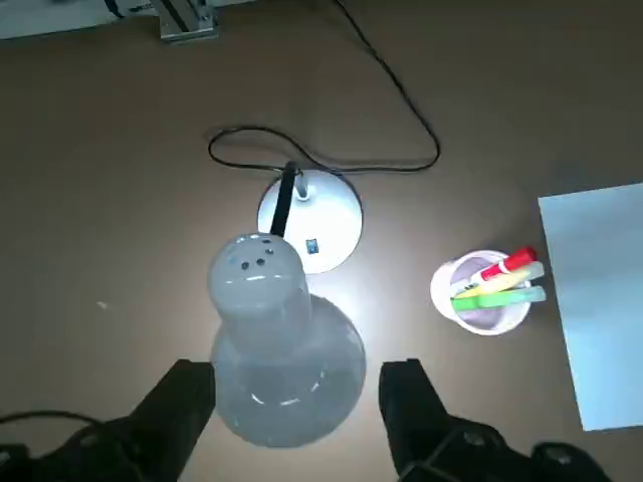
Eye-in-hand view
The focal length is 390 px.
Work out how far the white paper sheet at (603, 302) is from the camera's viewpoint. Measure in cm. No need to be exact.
around 49 cm

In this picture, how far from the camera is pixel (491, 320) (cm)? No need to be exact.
around 44 cm

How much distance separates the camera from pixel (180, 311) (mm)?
around 525 mm

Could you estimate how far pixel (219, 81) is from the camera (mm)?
around 552 mm

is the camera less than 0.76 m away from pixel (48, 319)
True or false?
true

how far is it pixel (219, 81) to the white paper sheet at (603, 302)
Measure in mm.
around 593 mm

